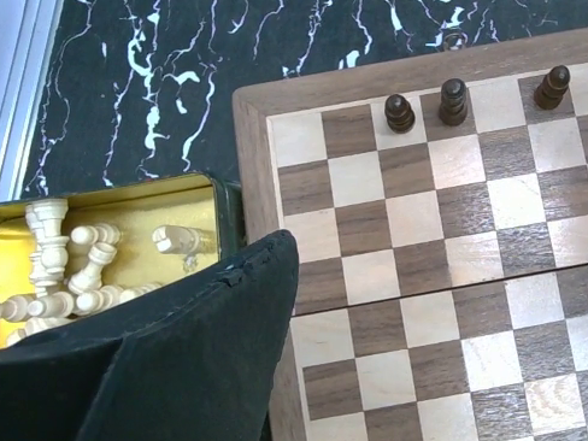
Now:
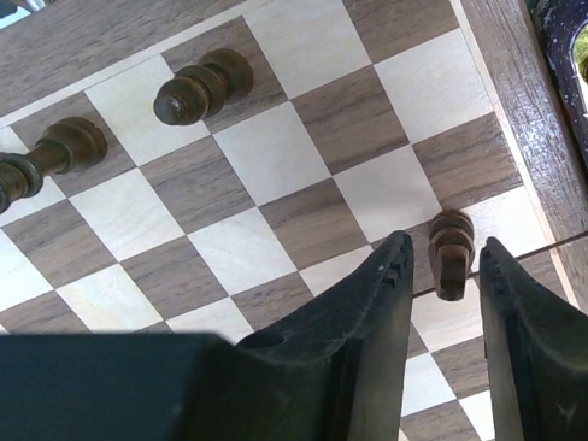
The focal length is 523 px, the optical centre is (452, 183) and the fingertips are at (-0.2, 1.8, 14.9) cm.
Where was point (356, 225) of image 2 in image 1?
out of view
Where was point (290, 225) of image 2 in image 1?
[554, 189]
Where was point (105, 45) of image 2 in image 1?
[490, 69]
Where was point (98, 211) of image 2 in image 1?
[441, 154]
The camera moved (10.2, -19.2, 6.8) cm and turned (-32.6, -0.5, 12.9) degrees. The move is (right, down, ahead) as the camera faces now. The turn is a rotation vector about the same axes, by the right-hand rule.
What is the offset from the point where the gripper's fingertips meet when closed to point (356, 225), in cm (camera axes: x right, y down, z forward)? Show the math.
In image 1: out of view, so can't triangulate
Estimated depth ≈ 19.3 cm
Right of the camera = (x − centre x) × depth ÷ focal length = (356 − 452) × 19.3 ÷ 523 = -3.5 cm
Down from the camera = (y − centre y) × depth ÷ focal length = (225 − 183) × 19.3 ÷ 523 = 1.5 cm
Offset = (right, down, depth) − fingertips = (-3.5, 1.5, 19.3) − (-0.2, 1.8, 14.9) = (-3.3, -0.3, 4.4) cm
Between the fingers? no
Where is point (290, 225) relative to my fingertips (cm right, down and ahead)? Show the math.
In image 1: (554, 189)
Lens distortion: small
Corrected for the turn = (554, 189) rotated by (32.6, 0.5, -12.9) degrees = (539, -172)
Disparity in y = -172 − 225 = -397 px
Pixels from centre = -172 − 183 = -355 px
Depth = (focal length × move down − pixels from centre × move ahead) ÷ disparity = (523 × (-19.2) − (-355) × 6.8) ÷ (-397) = (-10041.6 − (-2414)) ÷ (-397) = -7627.6 ÷ (-397) = 19.2 cm
Right of the camera = (x − centre x) × depth ÷ focal length = (290 − 452) × 19.2 ÷ 523 = -5.9 cm
Down from the camera = (y − centre y) × depth ÷ focal length = (225 − 183) × 19.2 ÷ 523 = 1.5 cm
Offset = (right, down, depth) − fingertips = (-5.9, 1.5, 19.2) − (-0.2, 1.8, 14.9) = (-5.7, -0.3, 4.3) cm
Between the fingers? no
